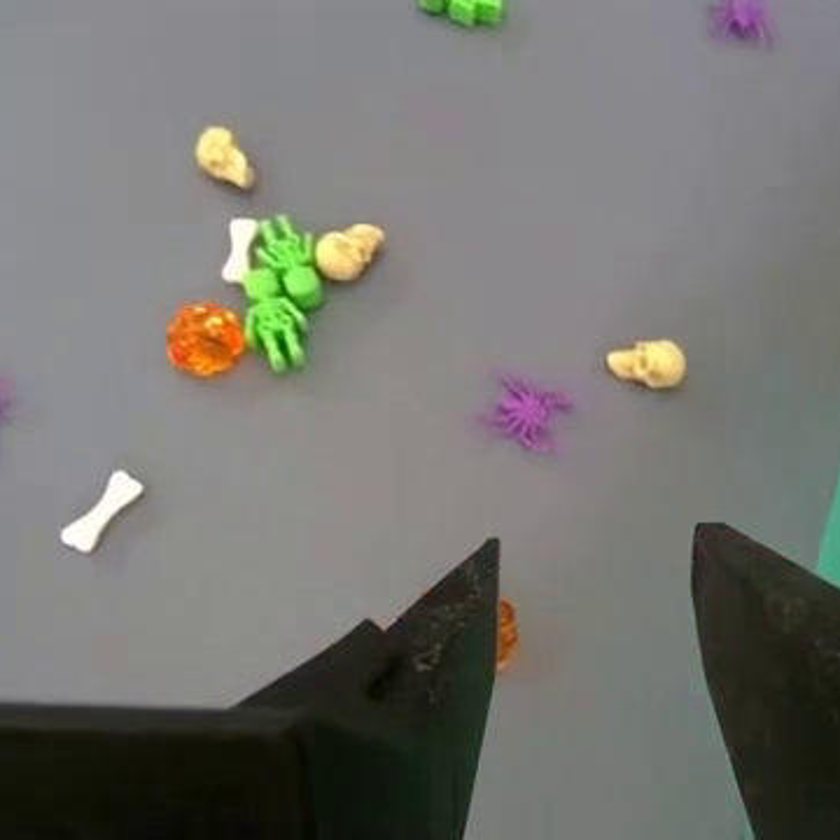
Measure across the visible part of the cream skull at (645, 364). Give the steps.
True span ≈ 2.5 cm
Opposite edges: (607, 364), (684, 364)
Span in pixels = 684 - 607 = 77 px
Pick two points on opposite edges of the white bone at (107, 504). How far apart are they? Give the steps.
True span ≈ 2.5 cm
Opposite edges: (70, 548), (131, 478)
Span in pixels = √((131 - 70)² + (548 - 478)²) = 93 px
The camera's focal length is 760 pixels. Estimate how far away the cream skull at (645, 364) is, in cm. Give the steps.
Distance from the camera = focal length × true span / span in pixels = 760 × 2.5 / 77 = 24.7 cm
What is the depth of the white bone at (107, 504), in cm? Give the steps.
Distance from the camera = focal length × true span / span in pixels = 760 × 2.5 / 93 = 20.4 cm
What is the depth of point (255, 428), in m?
0.237
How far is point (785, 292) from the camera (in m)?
0.278
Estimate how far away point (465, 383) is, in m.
0.250
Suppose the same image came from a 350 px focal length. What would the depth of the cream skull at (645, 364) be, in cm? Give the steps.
Distance from the camera = focal length × true span / span in pixels = 350 × 2.5 / 77 = 11.4 cm
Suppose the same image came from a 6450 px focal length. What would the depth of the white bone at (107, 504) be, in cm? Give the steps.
Distance from the camera = focal length × true span / span in pixels = 6450 × 2.5 / 93 = 173.4 cm
